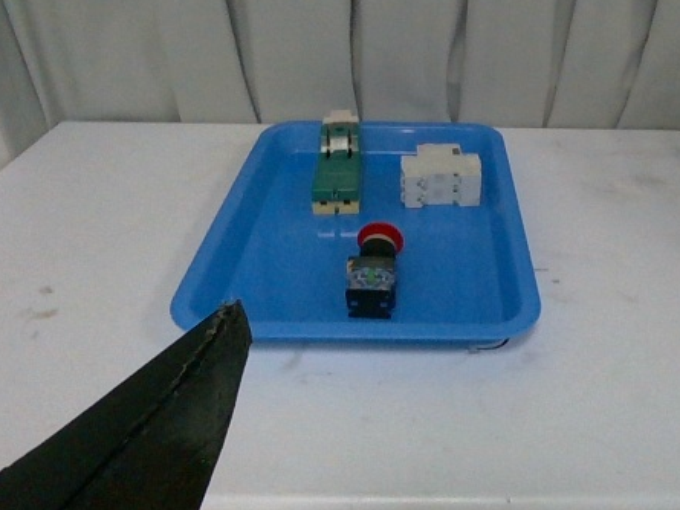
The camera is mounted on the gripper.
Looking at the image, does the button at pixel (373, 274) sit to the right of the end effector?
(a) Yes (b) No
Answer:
b
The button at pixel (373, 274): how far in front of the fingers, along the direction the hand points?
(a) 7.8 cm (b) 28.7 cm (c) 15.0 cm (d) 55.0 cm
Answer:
b
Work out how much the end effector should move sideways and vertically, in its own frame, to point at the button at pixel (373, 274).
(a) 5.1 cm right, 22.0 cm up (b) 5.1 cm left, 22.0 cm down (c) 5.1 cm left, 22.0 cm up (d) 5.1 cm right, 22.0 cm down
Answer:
b
